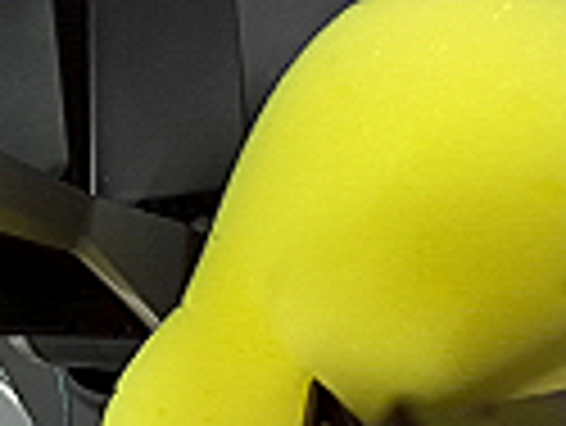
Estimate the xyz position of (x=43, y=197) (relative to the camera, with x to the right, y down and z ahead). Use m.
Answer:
(-0.117, -0.008, 0.190)

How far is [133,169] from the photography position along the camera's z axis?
414mm

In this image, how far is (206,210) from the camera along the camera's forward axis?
393 millimetres

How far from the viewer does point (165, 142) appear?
40.2 cm

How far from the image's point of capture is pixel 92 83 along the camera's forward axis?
16.73 inches

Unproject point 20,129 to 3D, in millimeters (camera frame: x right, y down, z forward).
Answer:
(-272, -87, 406)

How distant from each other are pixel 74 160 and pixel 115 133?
50mm

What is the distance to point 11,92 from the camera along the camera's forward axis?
40.5 centimetres

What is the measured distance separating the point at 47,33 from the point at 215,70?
0.570 ft

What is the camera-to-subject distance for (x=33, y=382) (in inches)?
17.05

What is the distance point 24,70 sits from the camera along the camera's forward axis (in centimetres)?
39.9

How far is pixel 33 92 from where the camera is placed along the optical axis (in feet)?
1.309

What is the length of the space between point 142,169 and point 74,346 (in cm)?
18.5

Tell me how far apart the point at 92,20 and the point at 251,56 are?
20.8 cm
